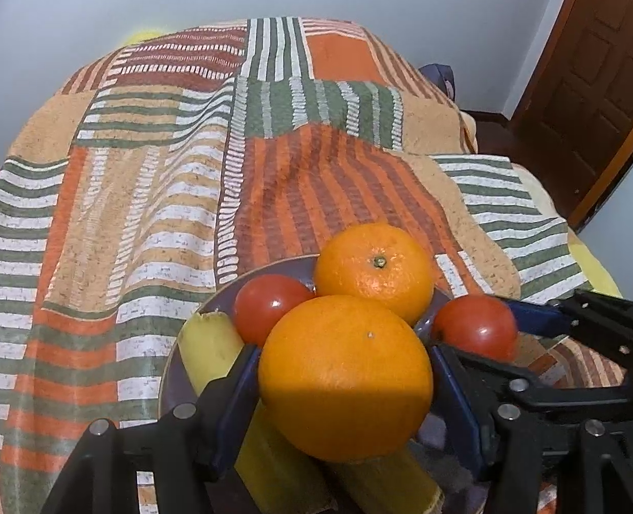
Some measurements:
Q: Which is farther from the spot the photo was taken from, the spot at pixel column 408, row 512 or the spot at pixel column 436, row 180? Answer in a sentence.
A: That's the spot at pixel column 436, row 180.
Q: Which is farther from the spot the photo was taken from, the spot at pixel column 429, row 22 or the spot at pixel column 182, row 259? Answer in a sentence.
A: That's the spot at pixel column 429, row 22.
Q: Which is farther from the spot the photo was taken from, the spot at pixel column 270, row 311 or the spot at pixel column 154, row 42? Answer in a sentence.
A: That's the spot at pixel column 154, row 42.
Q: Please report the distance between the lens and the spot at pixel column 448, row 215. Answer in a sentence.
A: I'd say 9.8 in.
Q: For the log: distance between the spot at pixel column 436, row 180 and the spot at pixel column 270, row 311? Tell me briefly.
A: Just about 8.4 in.
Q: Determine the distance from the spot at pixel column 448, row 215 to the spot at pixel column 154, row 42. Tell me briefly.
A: Around 19.3 in.
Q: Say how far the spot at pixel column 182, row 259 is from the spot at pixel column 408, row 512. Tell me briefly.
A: approx 7.6 in
